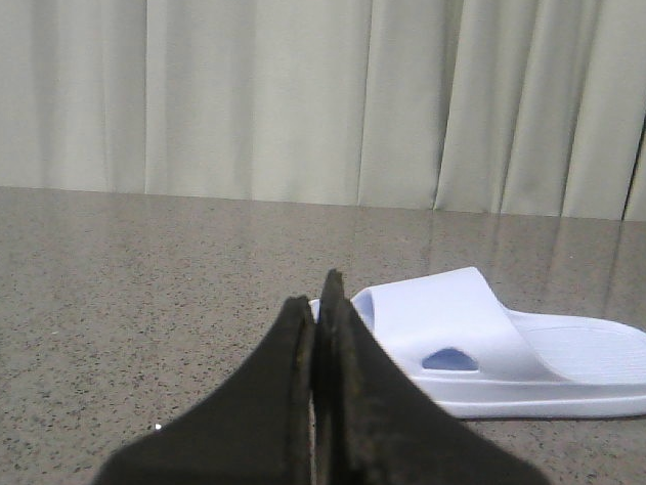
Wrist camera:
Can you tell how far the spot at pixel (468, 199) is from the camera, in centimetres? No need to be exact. The camera is 76 cm from the spot at pixel (468, 199).
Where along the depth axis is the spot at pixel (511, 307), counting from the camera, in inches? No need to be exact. 17 in.
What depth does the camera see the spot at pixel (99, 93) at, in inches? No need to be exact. Depth: 28 in.
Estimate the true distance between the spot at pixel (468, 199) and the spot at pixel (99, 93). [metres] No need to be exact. 0.56 m or so.
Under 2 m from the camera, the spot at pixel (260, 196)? yes
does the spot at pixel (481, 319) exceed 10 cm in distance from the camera yes
